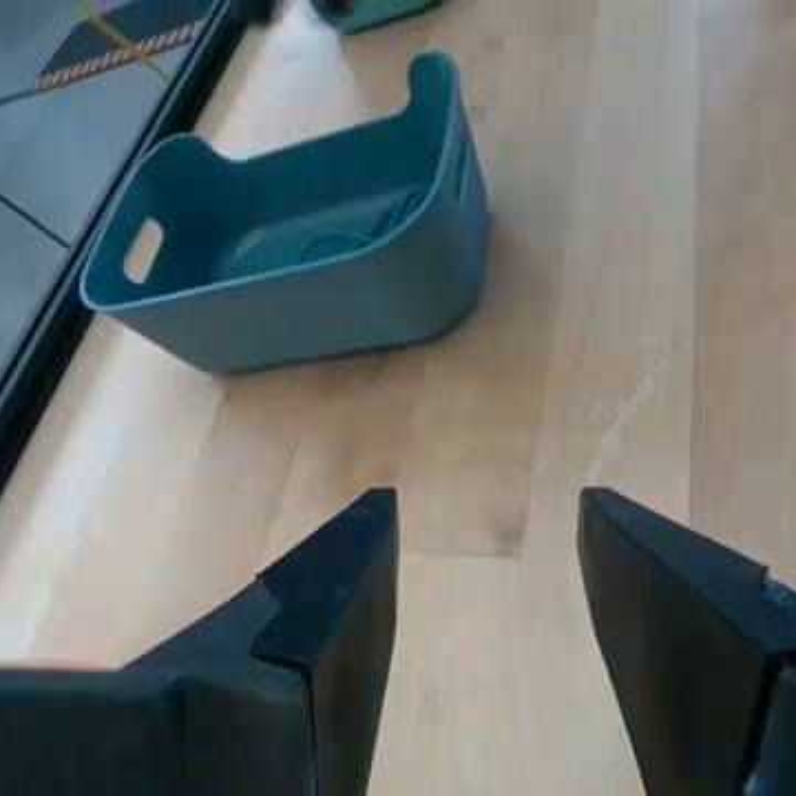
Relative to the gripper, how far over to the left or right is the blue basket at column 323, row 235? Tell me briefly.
Close to 5.9 cm left.
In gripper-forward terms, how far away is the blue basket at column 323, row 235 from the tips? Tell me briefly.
Approx. 23.5 cm.
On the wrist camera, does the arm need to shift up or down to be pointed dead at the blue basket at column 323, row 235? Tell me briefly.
Up, in its own frame.
